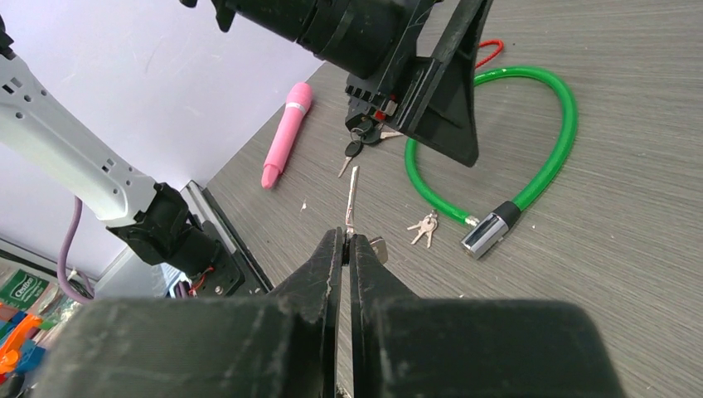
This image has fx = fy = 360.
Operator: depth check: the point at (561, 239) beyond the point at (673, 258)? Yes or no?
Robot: Yes.
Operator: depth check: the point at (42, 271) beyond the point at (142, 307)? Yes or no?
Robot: Yes.
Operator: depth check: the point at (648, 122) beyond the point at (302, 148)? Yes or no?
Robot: No.
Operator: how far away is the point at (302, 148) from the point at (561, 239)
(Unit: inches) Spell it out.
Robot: Seventeen inches.
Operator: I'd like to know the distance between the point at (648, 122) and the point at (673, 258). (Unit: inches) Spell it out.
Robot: Five inches.
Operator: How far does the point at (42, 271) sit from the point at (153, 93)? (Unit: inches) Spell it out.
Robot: Sixteen inches.
